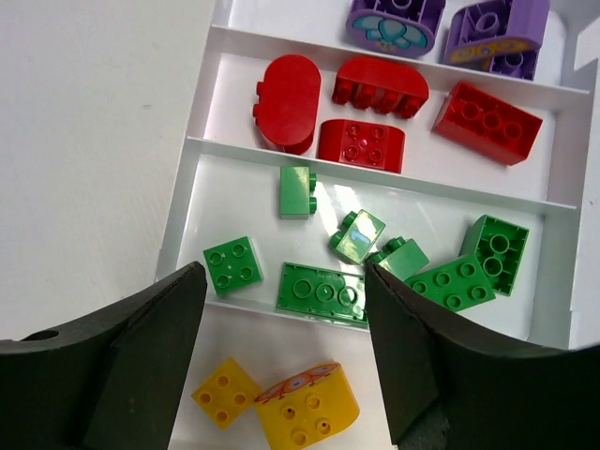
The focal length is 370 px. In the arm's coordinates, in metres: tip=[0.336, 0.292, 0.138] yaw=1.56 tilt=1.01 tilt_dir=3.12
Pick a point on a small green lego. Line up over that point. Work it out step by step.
Small green lego: at (232, 262)
Where the gripper would land: (288, 273)
Gap right in the image ≈ -0.038 m
Gap up in the image ≈ 0.007 m
Image right, in the arm's axes = (cos(yaw), sin(yaw)) = (cos(1.56), sin(1.56)) = (0.011, 1.000)
Image up, in the arm's axes = (-sin(yaw), cos(yaw)) = (-1.000, 0.011)
Move = gap right × image right + gap up × image up = -0.038 × (0.011, 1.000) + 0.007 × (-1.000, 0.011) = (-0.007, -0.038) m
Target = tip + move = (0.336, 0.292) + (-0.007, -0.038) = (0.329, 0.254) m
Distance to move = √((-0.007)² + (-0.038)²) = 0.039 m
Already lined up (within 0.02 m)? 0.039 ≥ 0.02, so no
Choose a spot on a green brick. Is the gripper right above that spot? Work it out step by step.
Green brick: at (497, 241)
Where the gripper would land: (288, 273)
Gap right in the image ≈ 0.144 m
Gap up in the image ≈ 0.023 m
Image right, in the arm's axes = (cos(yaw), sin(yaw)) = (cos(1.56), sin(1.56)) = (0.011, 1.000)
Image up, in the arm's axes = (-sin(yaw), cos(yaw)) = (-1.000, 0.011)
Move = gap right × image right + gap up × image up = 0.144 × (0.011, 1.000) + 0.023 × (-1.000, 0.011) = (-0.021, 0.144) m
Target = tip + move = (0.336, 0.292) + (-0.021, 0.144) = (0.315, 0.436) m
Distance to move = √((-0.021)² + 0.144²) = 0.146 m
Lined up (within 0.02 m)? 0.146 ≥ 0.02, so no
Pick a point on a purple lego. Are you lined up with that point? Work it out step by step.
Purple lego: at (397, 27)
Where the gripper would land: (288, 273)
Gap right in the image ≈ 0.071 m
Gap up in the image ≈ 0.164 m
Image right, in the arm's axes = (cos(yaw), sin(yaw)) = (cos(1.56), sin(1.56)) = (0.011, 1.000)
Image up, in the arm's axes = (-sin(yaw), cos(yaw)) = (-1.000, 0.011)
Move = gap right × image right + gap up × image up = 0.071 × (0.011, 1.000) + 0.164 × (-1.000, 0.011) = (-0.163, 0.073) m
Target = tip + move = (0.336, 0.292) + (-0.163, 0.073) = (0.173, 0.365) m
Distance to move = √((-0.163)² + 0.073²) = 0.179 m
Lined up (within 0.02 m)? 0.179 ≥ 0.02, so no
